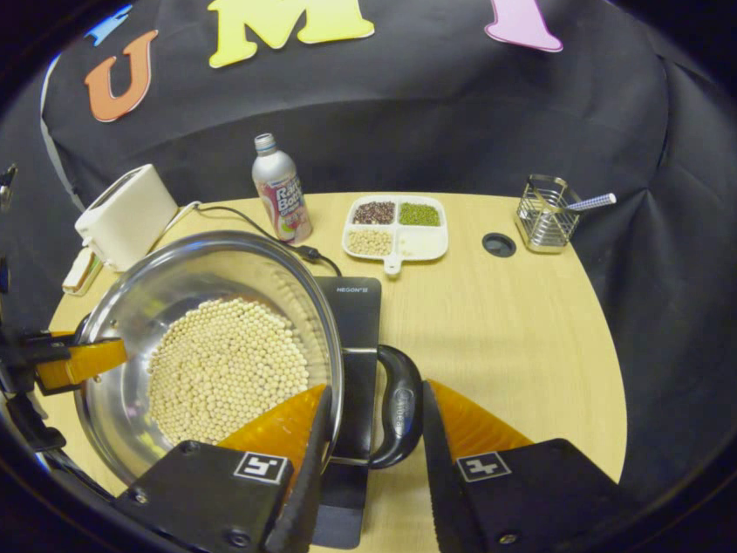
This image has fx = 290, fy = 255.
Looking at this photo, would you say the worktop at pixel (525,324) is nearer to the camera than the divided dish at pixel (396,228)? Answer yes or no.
Yes.
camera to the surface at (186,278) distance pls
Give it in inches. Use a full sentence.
The camera is separated from the surface at (186,278) by 9.2in.
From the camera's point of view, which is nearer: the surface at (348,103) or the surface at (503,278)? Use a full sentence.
Between the surface at (503,278) and the surface at (348,103), the nearer to the camera turns out to be the surface at (503,278).
